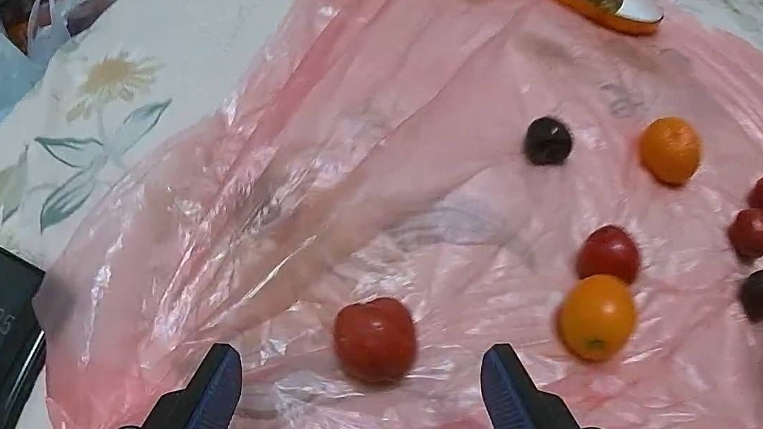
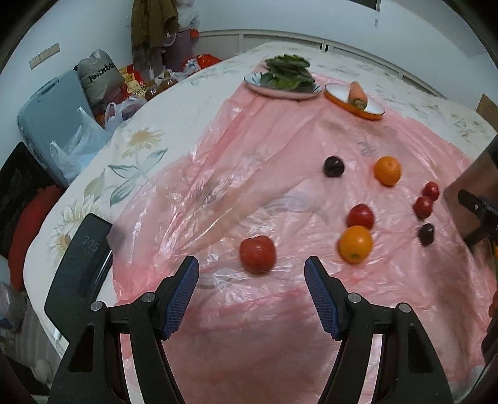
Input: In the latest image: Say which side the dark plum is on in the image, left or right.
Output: right
